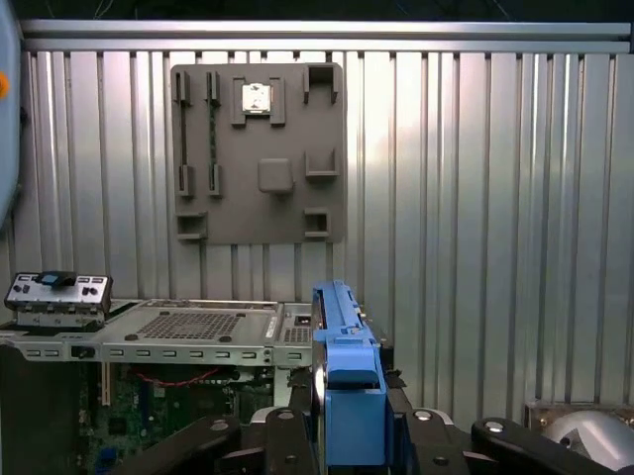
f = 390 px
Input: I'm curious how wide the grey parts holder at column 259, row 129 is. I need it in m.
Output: 0.205 m
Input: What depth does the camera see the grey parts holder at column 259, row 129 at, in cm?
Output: 47.4 cm
